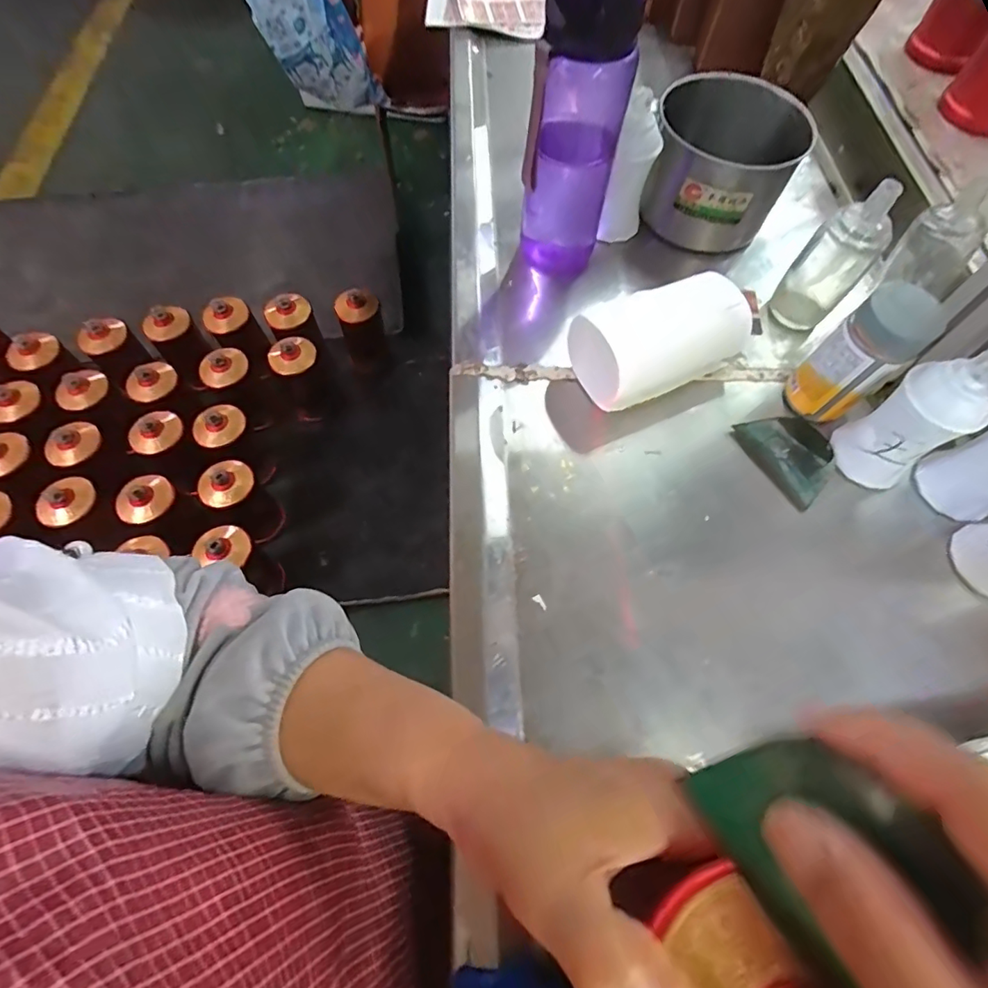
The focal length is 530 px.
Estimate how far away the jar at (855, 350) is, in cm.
39.9
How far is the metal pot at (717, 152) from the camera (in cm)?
50.6
